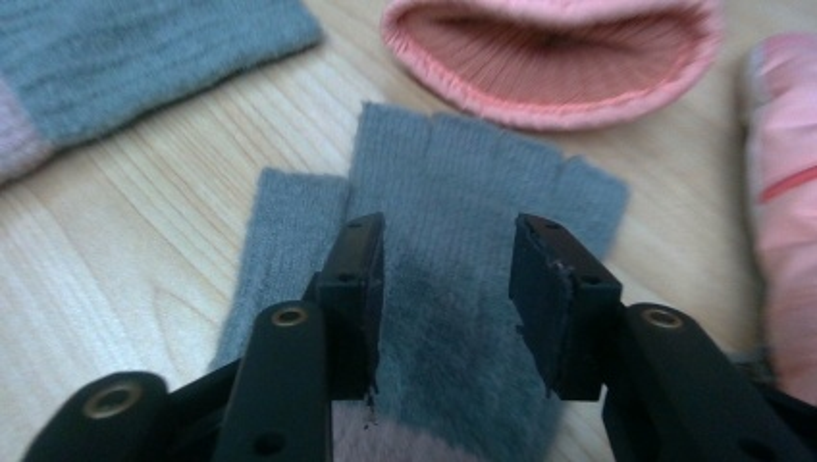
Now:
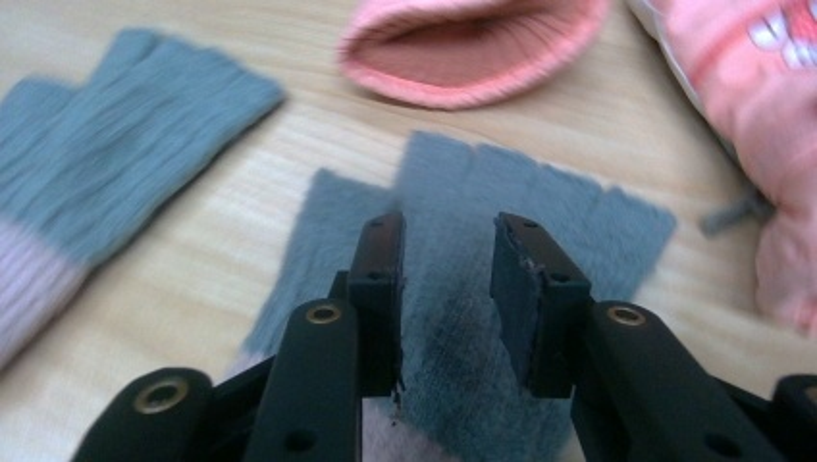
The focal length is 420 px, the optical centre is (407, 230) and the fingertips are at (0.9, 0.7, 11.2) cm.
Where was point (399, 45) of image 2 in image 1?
[453, 30]
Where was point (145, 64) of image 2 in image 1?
out of view
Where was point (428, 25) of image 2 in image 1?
[487, 20]
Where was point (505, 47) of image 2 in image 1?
[566, 76]
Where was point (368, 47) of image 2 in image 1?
[418, 20]
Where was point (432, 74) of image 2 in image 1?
[477, 74]
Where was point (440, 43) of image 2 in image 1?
[498, 45]
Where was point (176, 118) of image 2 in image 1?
[202, 22]
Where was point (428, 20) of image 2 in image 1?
[489, 13]
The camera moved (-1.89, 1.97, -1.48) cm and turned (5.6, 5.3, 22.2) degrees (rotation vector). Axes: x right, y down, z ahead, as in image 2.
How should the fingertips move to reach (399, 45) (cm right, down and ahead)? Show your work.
Match in image 1: (453, 30)
Lens distortion: small
With the camera's turn undone = (453, 30) rotated by (-5.6, -5.3, -22.2) degrees = (346, 82)
Disparity in x = 346 - 399 = -53 px
Pixels from centre = 346 - 407 = -61 px
Depth = (focal length * move right - pixels from centre * move ahead) / disparity = (420 * (-1.89) - (-61) * (-1.48)) / (-53) = (-793.8 - 90.28) / (-53) = -884.08 / (-53) = 16.7 cm
Right of the camera = (x - centre x) * depth / focal length = (399 - 407) * 16.7 / 420 = -0.3 cm
Down from the camera = (y - centre y) * depth / focal length = (45 - 230) * 16.7 / 420 = -7.4 cm
From the fingertips = (right, down, depth) - fingertips = (-0.3, -7.4, 16.7) - (0.9, 0.7, 11.2) = (-1.2, -8.1, 5.5) cm
Between the fingers? no
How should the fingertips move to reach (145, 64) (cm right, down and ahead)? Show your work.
Match in image 1: out of view, so can't triangulate
Depth by eye: about 18.2 cm
Right of the camera: about -11.5 cm
Down from the camera: about -7.3 cm
From the fingertips = (right, down, depth) - fingertips = (-11.5, -7.3, 18.2) - (0.9, 0.7, 11.2) = (-12.4, -8.0, 7.0) cm
Between the fingers? no
